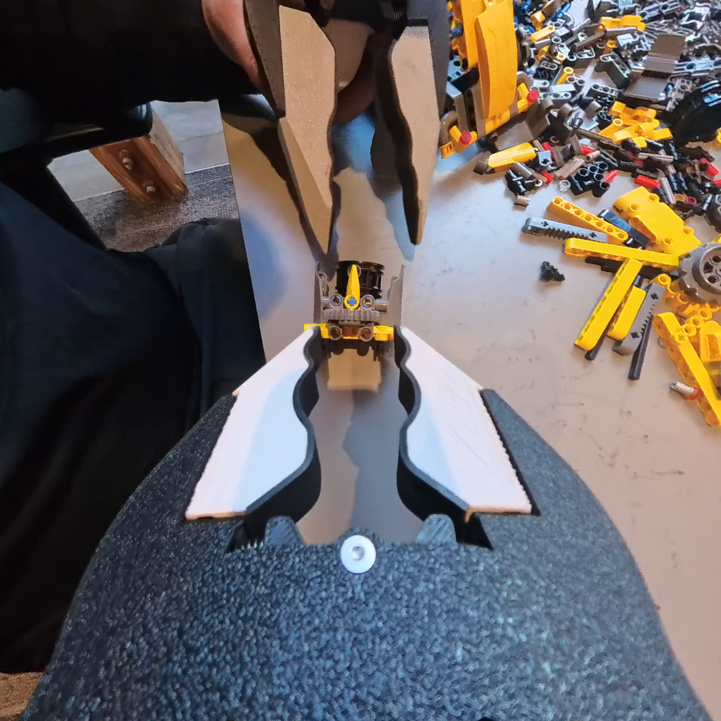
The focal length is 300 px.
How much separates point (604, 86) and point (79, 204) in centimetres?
152.9

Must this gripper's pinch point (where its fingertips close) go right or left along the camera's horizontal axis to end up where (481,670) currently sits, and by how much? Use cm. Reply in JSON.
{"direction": "right", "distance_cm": 1.6}

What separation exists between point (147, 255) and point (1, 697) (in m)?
1.11

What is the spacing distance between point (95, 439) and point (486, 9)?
350 mm

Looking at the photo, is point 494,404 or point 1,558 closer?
point 494,404

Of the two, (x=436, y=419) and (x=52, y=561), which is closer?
(x=436, y=419)

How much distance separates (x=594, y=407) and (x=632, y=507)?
0.06 metres

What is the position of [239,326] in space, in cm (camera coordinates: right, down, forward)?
(-12.5, -3.5, 31.0)

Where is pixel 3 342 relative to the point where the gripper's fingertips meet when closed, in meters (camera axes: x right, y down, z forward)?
(-0.185, 0.005, 0.004)

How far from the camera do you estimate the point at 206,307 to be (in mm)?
311

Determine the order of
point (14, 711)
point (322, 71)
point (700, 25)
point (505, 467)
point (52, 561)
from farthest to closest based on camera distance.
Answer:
1. point (14, 711)
2. point (700, 25)
3. point (52, 561)
4. point (322, 71)
5. point (505, 467)

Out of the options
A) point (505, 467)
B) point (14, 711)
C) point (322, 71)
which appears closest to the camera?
point (505, 467)

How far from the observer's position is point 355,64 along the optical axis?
17.0 centimetres

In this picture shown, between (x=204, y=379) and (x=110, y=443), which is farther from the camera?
(x=204, y=379)

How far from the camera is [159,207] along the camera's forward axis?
3.551 feet

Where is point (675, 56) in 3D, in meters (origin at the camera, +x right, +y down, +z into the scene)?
(0.245, -0.236, 0.235)

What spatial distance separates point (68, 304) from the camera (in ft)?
0.62

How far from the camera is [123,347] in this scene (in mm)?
210

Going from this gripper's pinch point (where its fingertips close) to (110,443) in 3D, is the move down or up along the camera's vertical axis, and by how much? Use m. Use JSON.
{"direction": "down", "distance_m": 0.067}

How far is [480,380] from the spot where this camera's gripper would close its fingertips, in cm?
8.9

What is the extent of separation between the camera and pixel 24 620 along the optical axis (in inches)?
7.56

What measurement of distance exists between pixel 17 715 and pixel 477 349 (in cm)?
124.9

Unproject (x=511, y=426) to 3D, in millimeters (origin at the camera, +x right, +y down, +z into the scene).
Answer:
(41, 18, 83)

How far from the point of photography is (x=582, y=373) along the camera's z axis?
0.19 metres

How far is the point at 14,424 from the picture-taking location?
0.15 meters

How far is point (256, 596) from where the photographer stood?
0.152 ft

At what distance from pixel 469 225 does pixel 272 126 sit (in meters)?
0.19
